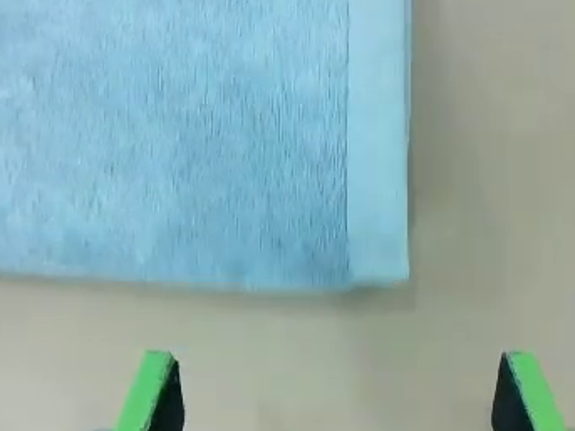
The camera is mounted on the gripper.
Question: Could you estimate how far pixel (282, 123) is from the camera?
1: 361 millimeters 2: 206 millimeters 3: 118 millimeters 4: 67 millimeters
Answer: 2

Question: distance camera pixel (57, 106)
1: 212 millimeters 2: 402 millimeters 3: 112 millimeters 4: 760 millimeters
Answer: 1

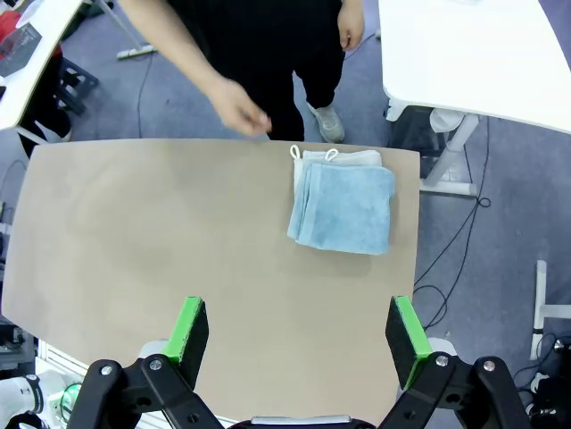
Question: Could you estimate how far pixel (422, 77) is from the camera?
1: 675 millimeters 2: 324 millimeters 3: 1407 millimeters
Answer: 1

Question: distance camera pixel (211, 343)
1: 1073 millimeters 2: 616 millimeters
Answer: 2

